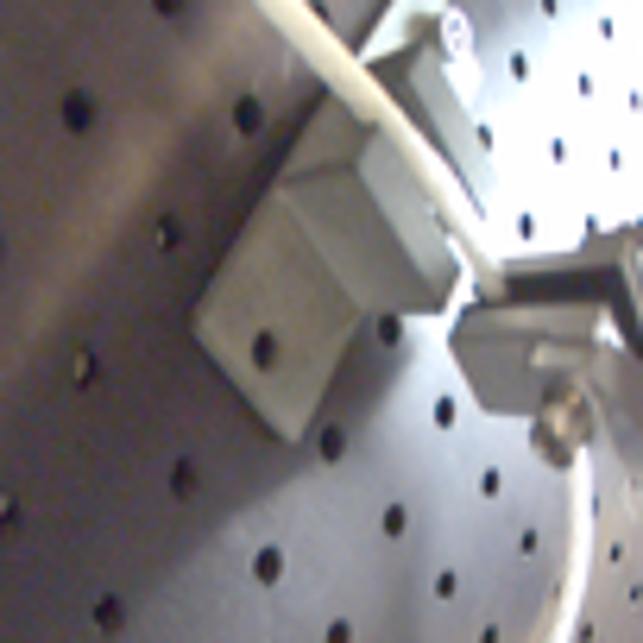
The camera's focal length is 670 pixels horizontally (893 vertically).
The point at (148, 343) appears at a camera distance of 12.0 centimetres.
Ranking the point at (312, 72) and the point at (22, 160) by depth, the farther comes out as the point at (312, 72).
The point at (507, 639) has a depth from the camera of 18.4 centimetres.
